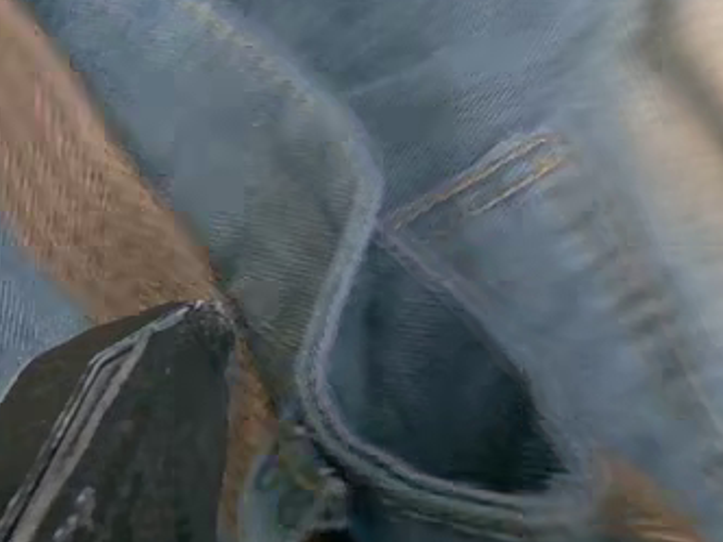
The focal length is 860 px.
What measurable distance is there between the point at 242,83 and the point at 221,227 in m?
0.03

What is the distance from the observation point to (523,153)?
6.27 inches

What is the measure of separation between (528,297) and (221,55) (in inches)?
2.57

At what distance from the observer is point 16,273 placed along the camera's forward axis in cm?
13.2

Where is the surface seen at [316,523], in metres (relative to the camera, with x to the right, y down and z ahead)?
(-0.005, 0.029, 0.101)

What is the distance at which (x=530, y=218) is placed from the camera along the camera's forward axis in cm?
15.5

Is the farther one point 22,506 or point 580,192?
point 580,192

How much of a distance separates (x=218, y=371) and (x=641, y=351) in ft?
0.28

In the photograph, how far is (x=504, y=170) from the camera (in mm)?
157

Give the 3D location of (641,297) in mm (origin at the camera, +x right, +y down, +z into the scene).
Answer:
(53, 5, 158)

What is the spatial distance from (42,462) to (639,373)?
0.11m

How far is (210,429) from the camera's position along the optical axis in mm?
98

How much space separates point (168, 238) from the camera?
0.12 m

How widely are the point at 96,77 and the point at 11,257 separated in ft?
0.10

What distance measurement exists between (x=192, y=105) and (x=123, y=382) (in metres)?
0.07

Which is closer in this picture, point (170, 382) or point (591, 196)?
point (170, 382)

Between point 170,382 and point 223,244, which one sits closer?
point 170,382

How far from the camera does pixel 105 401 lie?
0.07 meters

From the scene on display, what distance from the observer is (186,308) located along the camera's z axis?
9.6 centimetres

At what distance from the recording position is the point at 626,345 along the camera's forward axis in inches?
6.05

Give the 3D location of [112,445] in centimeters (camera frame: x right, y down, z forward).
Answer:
(-2.0, 1.4, 7.3)
